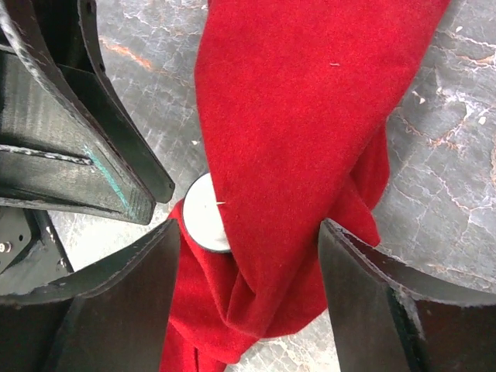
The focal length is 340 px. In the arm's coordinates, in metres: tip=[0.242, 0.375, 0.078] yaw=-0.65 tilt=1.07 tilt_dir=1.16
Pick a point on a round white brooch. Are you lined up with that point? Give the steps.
Round white brooch: at (205, 225)
Where the gripper would land if lowered vertically: (255, 225)
Offset right in the image: about -0.028 m
Offset up in the image: about 0.000 m
Image right, in the arm's axes = (cos(yaw), sin(yaw)) = (cos(-0.65), sin(-0.65)) = (0.796, -0.605)
Image up, in the arm's axes = (-sin(yaw), cos(yaw)) = (0.605, 0.796)
Move = offset right * image right + offset up * image up = -0.028 * (0.796, -0.605) + 0.000 * (0.605, 0.796) = (-0.022, 0.017) m
New position = tip + move = (0.242, 0.375) + (-0.022, 0.017) = (0.220, 0.392) m
Length of the move = sqrt((-0.022)^2 + 0.017^2) = 0.028 m
Lined up (within 0.02 m)? 0.028 >= 0.02, so no
